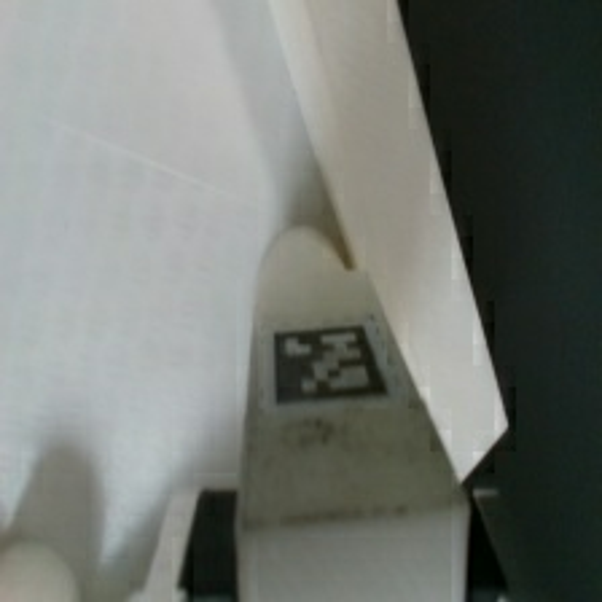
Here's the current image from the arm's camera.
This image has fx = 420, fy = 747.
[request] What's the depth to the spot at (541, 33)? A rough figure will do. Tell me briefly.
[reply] Maybe 6 in.
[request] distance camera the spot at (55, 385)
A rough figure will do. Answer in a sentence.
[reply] The camera is 6 in from the spot at (55, 385).
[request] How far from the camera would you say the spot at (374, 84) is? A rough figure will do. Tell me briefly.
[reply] Approximately 4 in.
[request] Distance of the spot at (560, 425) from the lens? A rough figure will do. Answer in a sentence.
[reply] I'd estimate 7 in.
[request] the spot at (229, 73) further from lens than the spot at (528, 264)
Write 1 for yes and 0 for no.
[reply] 0
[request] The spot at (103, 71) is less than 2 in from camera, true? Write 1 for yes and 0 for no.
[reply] 0
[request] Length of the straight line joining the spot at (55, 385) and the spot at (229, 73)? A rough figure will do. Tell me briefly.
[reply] 3 in or so.
